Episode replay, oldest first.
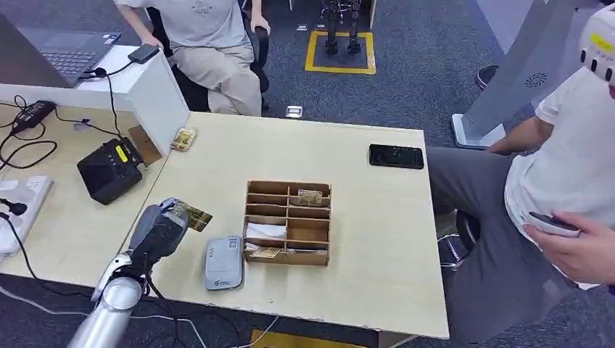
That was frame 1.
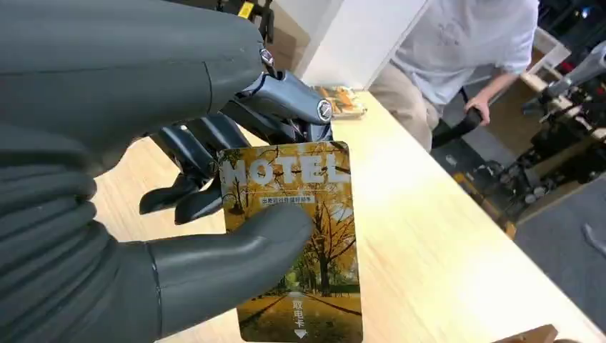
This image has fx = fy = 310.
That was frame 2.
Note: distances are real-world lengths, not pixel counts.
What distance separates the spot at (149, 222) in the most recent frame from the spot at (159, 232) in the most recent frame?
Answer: 0.012 m
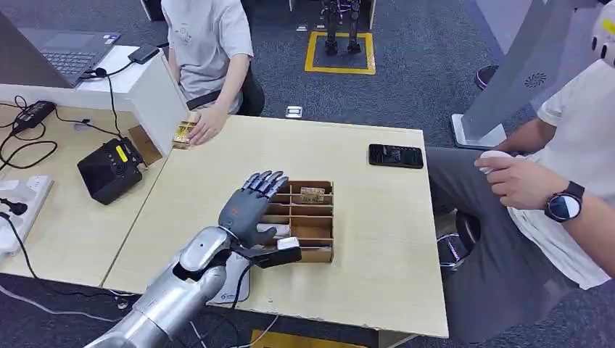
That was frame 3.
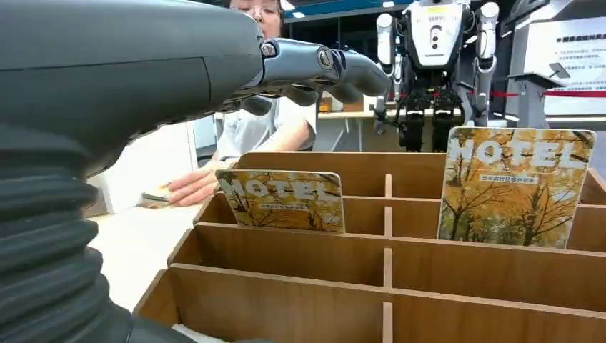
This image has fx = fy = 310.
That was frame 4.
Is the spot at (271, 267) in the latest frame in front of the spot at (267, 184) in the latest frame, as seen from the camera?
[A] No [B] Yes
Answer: [A]
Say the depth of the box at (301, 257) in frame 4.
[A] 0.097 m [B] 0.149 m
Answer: [B]
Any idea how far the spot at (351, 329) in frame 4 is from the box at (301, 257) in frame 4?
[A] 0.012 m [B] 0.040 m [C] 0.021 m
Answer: [B]
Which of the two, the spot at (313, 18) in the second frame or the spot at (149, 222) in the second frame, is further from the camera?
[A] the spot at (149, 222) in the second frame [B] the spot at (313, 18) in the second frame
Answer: [B]
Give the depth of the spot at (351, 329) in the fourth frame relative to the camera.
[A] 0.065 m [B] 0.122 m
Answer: [B]
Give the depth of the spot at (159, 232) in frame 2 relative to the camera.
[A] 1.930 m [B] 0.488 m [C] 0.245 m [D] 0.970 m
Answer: [C]
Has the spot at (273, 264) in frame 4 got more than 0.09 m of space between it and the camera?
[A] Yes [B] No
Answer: [A]
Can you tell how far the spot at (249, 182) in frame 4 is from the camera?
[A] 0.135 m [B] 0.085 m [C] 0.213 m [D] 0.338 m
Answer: [A]
